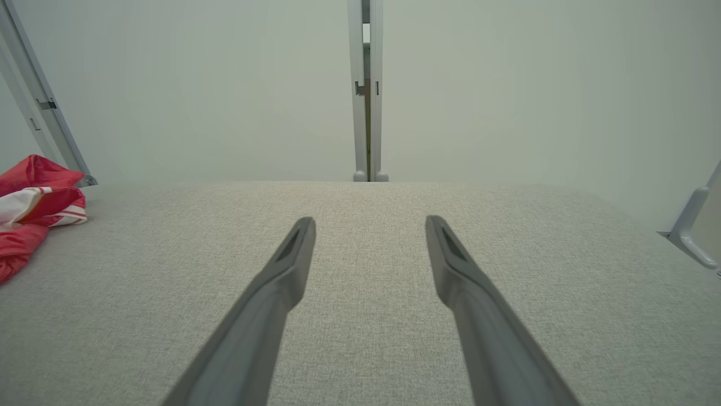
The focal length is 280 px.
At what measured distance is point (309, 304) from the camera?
10.07 inches

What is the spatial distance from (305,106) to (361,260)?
62.7 cm

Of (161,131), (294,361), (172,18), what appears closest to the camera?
(294,361)

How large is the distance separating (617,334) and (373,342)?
0.201 m

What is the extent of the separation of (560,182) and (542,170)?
69 millimetres

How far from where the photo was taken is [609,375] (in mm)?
195

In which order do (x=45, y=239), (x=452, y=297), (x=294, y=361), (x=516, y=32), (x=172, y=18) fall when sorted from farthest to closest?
1. (x=172, y=18)
2. (x=516, y=32)
3. (x=45, y=239)
4. (x=294, y=361)
5. (x=452, y=297)

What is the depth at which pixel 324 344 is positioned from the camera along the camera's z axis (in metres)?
0.224

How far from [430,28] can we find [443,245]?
0.752m

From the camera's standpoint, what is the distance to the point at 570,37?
2.149 feet

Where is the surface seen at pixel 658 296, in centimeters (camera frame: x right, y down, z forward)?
(28.6, 9.0, 25.5)

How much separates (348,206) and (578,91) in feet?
2.343

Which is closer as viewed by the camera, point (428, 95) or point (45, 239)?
point (45, 239)

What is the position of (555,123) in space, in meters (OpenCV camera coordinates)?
(0.528, -0.215, 0.749)

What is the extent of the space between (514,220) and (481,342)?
0.356 metres

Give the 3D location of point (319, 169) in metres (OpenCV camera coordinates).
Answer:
(-0.130, -0.106, 0.893)

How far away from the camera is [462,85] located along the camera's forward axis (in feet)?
2.406

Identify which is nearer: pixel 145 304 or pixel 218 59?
pixel 145 304

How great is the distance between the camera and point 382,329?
23.3 centimetres

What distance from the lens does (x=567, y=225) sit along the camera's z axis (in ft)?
1.185

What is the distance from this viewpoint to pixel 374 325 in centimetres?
23.7

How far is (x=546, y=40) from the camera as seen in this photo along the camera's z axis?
665mm

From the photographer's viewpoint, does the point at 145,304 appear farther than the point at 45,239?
No
